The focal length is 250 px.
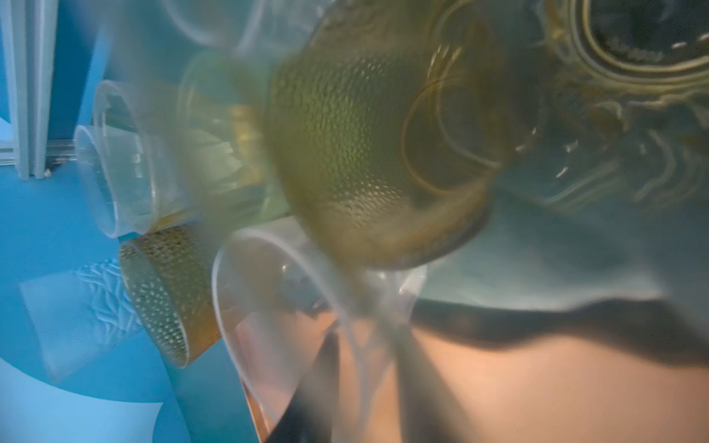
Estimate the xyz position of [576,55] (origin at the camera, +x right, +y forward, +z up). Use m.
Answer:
(0.086, 0.097, 0.054)

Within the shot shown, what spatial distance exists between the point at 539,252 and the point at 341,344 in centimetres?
10.1

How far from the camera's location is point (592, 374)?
11.4cm

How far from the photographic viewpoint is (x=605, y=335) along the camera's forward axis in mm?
110

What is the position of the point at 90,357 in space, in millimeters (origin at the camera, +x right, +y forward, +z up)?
(-228, 214, -124)

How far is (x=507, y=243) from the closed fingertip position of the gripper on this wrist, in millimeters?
89

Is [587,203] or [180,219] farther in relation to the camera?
[180,219]

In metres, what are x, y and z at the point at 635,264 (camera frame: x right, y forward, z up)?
(0.113, 0.101, -0.024)

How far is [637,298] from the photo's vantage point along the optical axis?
10.2cm

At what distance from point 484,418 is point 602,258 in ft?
0.360

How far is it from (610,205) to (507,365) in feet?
0.295

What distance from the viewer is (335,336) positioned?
0.089 m

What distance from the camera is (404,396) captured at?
0.216 feet

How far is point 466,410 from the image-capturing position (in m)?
0.153

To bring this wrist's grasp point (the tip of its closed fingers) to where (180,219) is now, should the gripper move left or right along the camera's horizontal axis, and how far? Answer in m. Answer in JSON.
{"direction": "left", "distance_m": 0.103}

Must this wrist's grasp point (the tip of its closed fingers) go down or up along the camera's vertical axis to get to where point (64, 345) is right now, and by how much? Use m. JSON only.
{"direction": "down", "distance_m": 0.055}

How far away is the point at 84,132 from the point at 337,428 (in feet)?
0.830

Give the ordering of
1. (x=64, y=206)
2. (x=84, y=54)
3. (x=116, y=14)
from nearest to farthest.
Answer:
(x=116, y=14) → (x=84, y=54) → (x=64, y=206)

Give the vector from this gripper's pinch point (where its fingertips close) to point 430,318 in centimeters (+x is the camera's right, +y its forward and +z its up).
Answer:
(4.8, 6.2, -1.7)

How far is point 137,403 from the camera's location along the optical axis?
20.77 inches

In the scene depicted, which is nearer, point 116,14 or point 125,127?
point 125,127

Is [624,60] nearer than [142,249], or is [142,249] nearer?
[624,60]

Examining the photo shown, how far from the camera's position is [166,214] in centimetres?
14.0

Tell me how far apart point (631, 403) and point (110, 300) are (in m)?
0.351

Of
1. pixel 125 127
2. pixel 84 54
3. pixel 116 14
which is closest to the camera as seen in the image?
pixel 125 127

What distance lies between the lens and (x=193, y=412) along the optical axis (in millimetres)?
495

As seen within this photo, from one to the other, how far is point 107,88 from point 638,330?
0.280m
